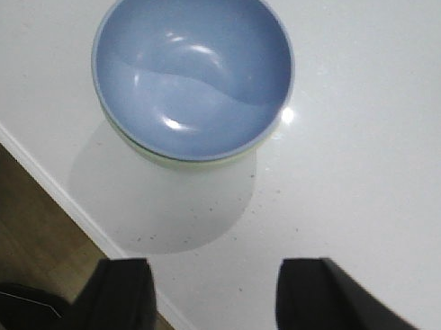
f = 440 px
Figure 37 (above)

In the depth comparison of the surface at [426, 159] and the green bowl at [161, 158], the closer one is the green bowl at [161, 158].
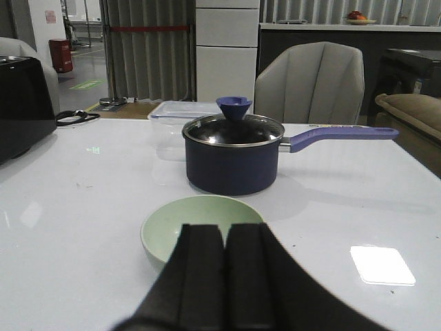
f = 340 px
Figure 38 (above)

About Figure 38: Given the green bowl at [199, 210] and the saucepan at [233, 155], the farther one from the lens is the saucepan.
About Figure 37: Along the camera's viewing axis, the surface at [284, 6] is 42.4 centimeters out.
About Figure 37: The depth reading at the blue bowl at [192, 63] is 35.1 centimeters.
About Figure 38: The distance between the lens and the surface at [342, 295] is 35.6 centimeters.
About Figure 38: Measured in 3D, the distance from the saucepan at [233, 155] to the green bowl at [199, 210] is 11.1 centimeters.
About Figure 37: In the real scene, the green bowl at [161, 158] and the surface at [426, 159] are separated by 21.9 centimeters, point to point.
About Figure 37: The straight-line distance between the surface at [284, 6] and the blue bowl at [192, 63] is 13.0 centimeters.
